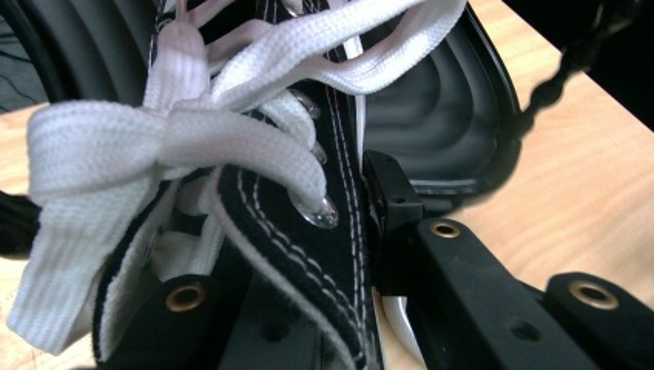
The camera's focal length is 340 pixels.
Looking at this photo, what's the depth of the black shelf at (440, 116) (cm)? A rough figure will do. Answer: around 26 cm
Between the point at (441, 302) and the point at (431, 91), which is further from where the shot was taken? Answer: the point at (431, 91)
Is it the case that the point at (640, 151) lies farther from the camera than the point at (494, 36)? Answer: nope
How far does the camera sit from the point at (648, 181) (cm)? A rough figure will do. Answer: around 36 cm
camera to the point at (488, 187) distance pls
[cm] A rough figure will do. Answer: around 22 cm
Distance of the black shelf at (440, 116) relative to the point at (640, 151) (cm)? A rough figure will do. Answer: around 29 cm
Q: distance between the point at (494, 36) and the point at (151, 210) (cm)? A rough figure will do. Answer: around 49 cm
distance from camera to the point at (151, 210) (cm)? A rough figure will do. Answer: around 7 cm
